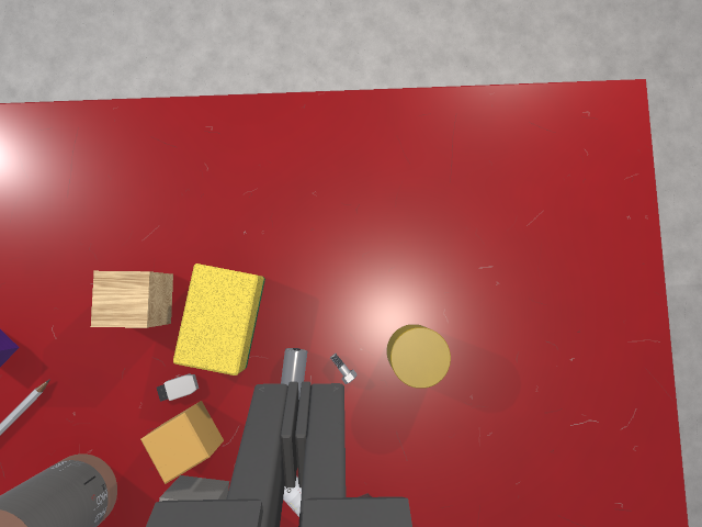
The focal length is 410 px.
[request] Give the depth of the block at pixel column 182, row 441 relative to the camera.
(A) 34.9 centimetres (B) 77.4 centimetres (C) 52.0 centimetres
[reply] (A)
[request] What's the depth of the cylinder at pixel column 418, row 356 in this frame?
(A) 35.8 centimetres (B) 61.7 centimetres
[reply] (A)
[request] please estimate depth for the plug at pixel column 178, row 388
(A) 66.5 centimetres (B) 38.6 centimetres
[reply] (B)
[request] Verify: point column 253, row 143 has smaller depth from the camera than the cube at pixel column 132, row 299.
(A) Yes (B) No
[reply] (B)
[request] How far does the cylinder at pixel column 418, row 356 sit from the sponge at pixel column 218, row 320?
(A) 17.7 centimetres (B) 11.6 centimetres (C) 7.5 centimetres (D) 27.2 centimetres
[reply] (A)
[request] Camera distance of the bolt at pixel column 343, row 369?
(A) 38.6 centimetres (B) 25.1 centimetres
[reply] (A)
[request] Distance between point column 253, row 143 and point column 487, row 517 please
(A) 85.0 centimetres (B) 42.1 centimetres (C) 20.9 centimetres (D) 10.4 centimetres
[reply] (B)
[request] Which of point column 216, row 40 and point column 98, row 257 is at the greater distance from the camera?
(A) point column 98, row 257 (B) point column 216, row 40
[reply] (B)
